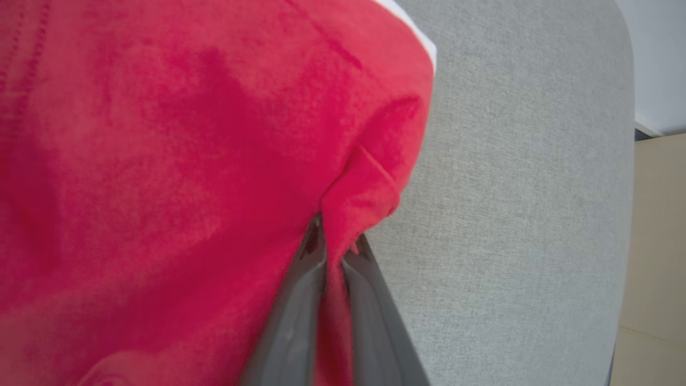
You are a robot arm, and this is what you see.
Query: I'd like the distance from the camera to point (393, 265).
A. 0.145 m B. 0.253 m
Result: A.
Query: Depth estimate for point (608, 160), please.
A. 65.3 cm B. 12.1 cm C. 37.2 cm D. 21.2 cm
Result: D.
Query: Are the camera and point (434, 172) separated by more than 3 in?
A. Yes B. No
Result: A.
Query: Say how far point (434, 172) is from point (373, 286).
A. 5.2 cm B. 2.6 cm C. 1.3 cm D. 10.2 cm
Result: D.
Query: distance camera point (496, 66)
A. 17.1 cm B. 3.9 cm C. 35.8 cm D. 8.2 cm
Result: A.
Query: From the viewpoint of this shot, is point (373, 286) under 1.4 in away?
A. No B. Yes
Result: A.
